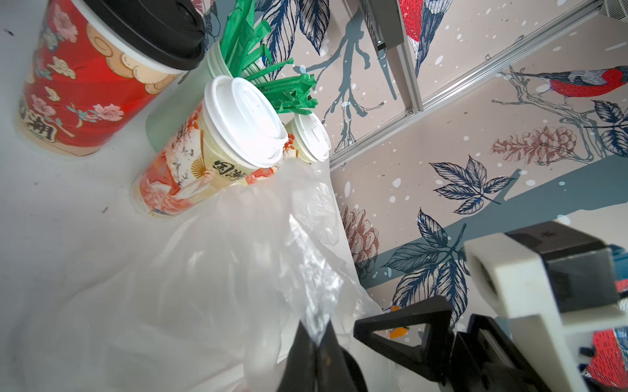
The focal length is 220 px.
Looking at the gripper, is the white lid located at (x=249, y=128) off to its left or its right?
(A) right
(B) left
(B) left

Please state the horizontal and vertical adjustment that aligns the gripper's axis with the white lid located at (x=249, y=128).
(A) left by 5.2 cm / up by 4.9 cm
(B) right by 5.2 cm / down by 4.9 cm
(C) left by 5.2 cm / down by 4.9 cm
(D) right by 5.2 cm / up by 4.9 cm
(A) left by 5.2 cm / up by 4.9 cm

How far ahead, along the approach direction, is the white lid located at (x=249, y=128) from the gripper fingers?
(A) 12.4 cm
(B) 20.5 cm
(A) 12.4 cm

